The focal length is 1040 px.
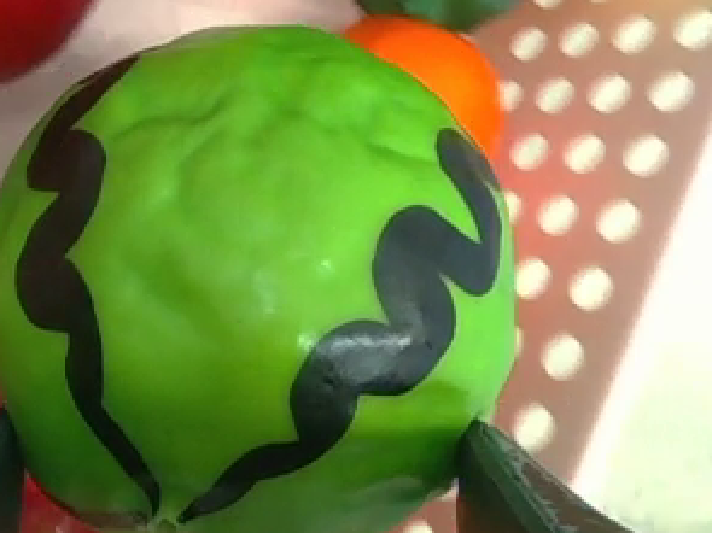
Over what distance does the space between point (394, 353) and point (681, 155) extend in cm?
10.6

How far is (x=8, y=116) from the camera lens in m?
0.21

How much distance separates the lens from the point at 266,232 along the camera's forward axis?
4.78 inches

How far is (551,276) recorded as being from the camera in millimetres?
213

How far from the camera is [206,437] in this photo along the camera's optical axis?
0.401ft

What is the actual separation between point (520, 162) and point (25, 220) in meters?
0.13

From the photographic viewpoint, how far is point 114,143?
0.13 metres

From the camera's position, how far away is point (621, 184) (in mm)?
212

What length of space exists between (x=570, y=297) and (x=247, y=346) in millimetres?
104

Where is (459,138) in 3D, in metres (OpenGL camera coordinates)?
(0.014, 0.018, -0.145)

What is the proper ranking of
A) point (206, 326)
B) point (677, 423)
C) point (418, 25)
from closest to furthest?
1. point (206, 326)
2. point (418, 25)
3. point (677, 423)

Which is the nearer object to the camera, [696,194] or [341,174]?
[341,174]

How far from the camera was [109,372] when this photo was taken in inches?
4.81

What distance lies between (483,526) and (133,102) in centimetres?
6.9

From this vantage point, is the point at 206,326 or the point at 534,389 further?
the point at 534,389

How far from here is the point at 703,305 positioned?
0.34m

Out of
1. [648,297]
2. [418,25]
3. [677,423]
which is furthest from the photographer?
[677,423]

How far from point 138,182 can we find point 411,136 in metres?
0.04

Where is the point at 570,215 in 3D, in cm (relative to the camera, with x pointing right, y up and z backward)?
(4.4, 1.0, -21.7)

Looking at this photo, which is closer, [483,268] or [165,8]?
[483,268]

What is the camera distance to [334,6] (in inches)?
9.58

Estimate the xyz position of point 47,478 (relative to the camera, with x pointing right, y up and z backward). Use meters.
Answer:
(-0.041, -0.028, -0.136)

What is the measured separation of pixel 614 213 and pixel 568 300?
0.066ft
